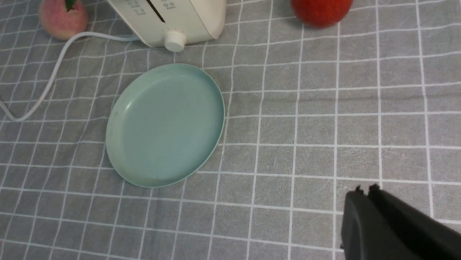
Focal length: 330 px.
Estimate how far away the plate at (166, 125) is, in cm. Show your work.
True span ≈ 18.9 cm
Edge pixels: (123, 178), (206, 73)
Span in pixels = sqrt((206 - 123)^2 + (178 - 73)^2) = 134 px
Depth = focal length * true span / span in pixels = 330 * 18.9 / 134 = 46.5 cm
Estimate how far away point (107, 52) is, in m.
0.570
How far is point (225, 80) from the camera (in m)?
0.475
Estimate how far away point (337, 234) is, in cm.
35.9
